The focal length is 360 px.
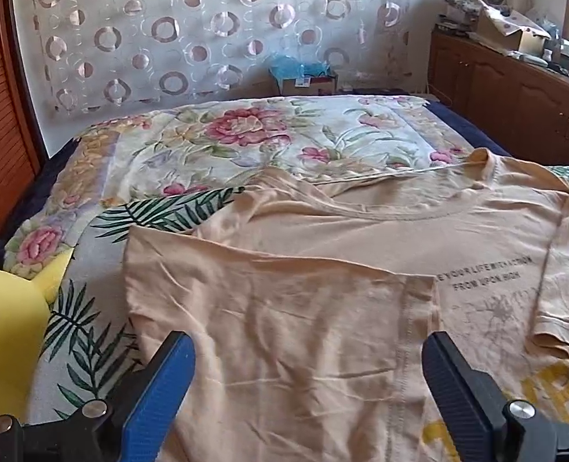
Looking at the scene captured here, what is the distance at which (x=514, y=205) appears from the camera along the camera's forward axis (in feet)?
0.922

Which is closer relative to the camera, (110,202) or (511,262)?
(511,262)

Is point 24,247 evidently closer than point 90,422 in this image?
No

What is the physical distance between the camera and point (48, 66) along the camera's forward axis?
1529 mm

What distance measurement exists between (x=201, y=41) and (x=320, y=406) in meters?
1.937

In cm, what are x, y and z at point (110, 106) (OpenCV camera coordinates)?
(-98.8, -70.5, 177.0)

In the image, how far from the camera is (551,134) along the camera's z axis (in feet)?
3.929

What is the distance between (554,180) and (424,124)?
918 millimetres

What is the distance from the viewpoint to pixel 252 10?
164.4cm

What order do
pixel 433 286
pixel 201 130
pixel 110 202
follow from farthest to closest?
1. pixel 201 130
2. pixel 110 202
3. pixel 433 286

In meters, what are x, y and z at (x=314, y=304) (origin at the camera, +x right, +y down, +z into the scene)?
(0.018, 0.044, 0.213)

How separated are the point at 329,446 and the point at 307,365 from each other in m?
0.047

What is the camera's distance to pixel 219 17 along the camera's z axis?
1.631m

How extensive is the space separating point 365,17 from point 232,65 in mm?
801

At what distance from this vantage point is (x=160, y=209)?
0.301 meters

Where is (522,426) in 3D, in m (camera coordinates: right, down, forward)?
(0.053, 0.044, 0.058)

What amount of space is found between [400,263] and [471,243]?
0.067m

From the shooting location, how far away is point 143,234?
23.5cm

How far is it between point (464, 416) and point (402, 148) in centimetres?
100.3

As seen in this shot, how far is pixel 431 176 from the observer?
324mm

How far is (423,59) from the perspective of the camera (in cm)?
195.4

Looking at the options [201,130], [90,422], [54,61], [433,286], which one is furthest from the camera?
[54,61]

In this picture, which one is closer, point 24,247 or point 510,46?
point 24,247
